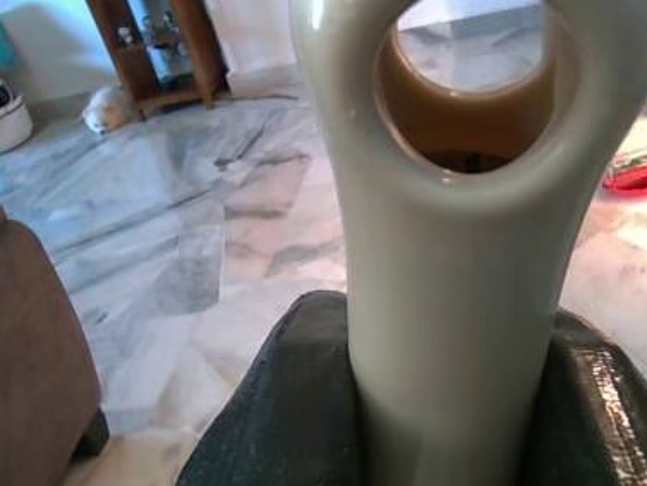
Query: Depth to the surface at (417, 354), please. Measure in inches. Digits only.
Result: 2.6
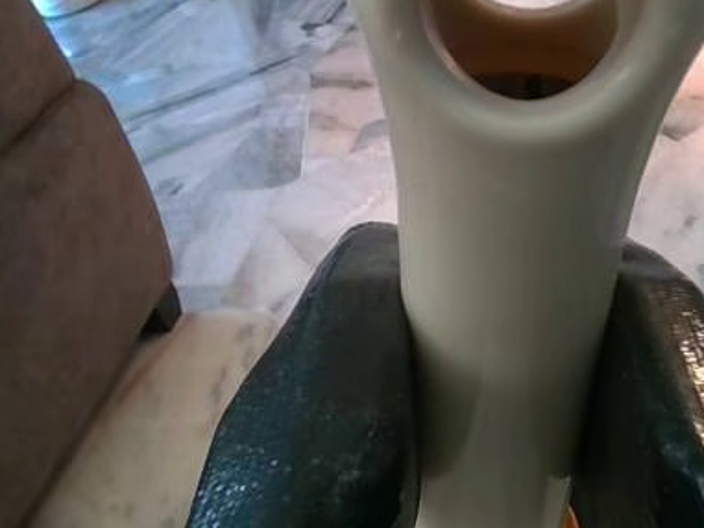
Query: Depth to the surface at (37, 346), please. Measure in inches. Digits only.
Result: 39.8
